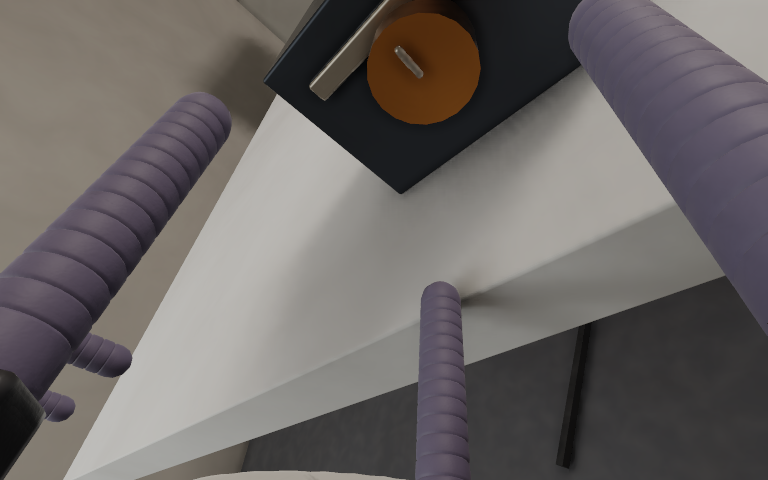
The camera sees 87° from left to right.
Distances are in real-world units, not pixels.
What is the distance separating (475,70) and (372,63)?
47mm

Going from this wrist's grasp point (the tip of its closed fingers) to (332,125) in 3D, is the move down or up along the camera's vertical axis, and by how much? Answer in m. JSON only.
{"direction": "up", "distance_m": 0.041}

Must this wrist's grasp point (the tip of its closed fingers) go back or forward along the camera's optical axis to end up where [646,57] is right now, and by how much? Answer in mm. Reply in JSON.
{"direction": "back", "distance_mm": 71}

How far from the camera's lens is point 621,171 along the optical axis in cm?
15.1

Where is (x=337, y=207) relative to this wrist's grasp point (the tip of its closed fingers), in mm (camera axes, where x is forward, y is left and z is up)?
(215, 48, 2)

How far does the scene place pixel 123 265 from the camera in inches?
3.23

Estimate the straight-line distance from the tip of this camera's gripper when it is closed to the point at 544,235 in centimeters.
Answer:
6.5

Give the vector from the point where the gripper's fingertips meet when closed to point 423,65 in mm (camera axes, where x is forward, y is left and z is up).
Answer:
(46, -10, 53)

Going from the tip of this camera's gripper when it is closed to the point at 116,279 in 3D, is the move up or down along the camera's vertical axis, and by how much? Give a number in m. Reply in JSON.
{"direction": "down", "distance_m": 0.034}

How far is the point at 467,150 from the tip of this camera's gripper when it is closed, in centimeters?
11.5

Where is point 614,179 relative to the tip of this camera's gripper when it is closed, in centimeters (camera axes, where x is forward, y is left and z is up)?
(1.3, -7.8, -0.4)

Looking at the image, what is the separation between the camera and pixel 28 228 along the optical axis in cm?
156.7

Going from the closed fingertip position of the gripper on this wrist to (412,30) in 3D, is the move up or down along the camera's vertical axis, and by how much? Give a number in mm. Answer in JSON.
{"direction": "up", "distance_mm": 63}

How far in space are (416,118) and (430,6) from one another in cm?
4.9

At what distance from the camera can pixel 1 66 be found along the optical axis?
1.772 metres

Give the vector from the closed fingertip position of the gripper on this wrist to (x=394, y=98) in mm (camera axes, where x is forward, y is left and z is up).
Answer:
(59, 3, 42)

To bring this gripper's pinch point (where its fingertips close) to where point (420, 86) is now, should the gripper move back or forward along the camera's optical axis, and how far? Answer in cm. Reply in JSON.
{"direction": "forward", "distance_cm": 5.4}

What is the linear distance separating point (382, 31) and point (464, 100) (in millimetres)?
49

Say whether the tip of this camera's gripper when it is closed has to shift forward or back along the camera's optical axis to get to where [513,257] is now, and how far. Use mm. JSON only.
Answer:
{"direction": "forward", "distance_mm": 30}

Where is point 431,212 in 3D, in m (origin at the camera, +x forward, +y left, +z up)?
(0.234, -0.027, 0.016)
